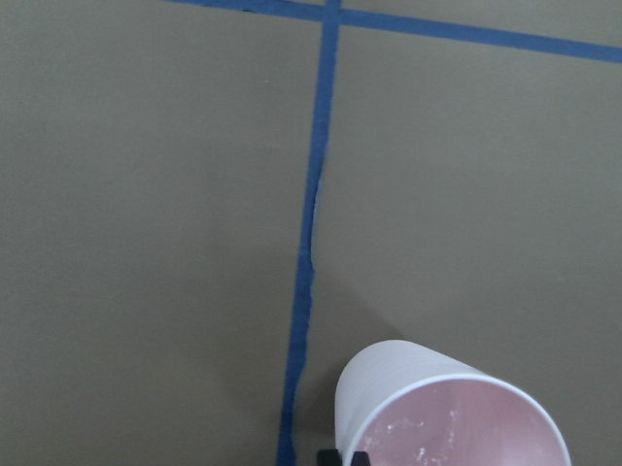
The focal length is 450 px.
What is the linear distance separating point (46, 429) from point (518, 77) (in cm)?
31.4

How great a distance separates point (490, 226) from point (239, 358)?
0.152 m

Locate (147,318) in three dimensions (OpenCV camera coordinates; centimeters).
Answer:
(-8.4, 4.3, 23.1)

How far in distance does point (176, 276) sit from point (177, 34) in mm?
131

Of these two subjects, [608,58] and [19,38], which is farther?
[608,58]

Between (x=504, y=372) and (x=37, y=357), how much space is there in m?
0.242

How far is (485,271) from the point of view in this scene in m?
0.245

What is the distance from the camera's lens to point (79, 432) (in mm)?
224

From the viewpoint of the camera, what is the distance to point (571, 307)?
0.248 meters

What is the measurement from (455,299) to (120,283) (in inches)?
6.90

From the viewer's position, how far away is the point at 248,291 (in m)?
0.235

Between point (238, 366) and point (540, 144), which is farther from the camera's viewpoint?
point (540, 144)

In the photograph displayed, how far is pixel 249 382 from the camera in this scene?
232mm

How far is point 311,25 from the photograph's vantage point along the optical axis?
9.92 inches

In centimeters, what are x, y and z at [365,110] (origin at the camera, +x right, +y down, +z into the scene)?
(3.0, -6.9, 24.9)

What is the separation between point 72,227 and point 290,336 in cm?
12.5

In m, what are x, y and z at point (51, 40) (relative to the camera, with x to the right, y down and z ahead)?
(-0.139, -0.104, 0.240)

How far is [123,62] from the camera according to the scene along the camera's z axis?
242mm

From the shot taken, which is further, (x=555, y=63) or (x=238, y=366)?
(x=555, y=63)

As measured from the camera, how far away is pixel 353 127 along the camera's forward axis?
248 millimetres

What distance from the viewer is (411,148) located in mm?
249
